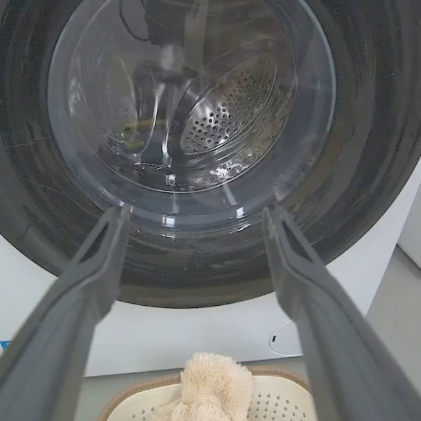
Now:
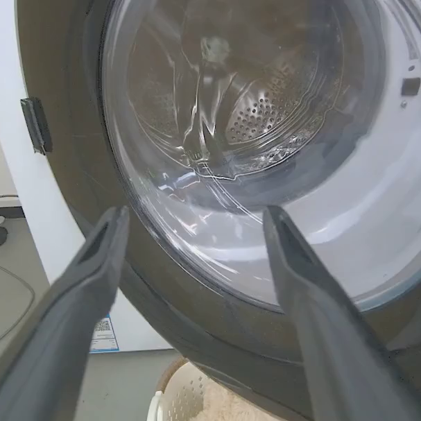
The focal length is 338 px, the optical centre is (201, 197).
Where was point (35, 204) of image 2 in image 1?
out of view
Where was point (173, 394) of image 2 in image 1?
out of view
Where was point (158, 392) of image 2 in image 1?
out of view
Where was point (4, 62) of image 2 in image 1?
out of view
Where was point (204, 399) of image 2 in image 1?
out of view
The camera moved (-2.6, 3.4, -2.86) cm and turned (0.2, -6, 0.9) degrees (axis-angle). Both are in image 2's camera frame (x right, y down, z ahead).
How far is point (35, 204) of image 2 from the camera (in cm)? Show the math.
Match in image 1: out of view, so can't triangulate
Depth ~ 45.6 cm
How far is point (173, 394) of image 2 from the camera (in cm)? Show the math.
Match in image 1: out of view, so can't triangulate
Depth ~ 44.6 cm
